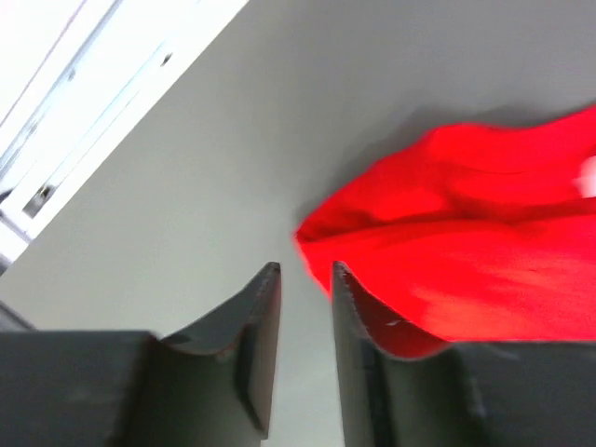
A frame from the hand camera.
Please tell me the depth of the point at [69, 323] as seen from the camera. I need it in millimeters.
Depth: 238 millimeters.
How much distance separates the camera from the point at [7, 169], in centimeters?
Around 20 centimeters.
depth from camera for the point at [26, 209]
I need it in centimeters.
Close to 20 centimeters.
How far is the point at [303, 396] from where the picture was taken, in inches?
9 inches.
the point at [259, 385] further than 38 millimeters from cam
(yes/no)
yes
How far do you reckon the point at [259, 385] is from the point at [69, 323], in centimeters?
Just about 21 centimeters.
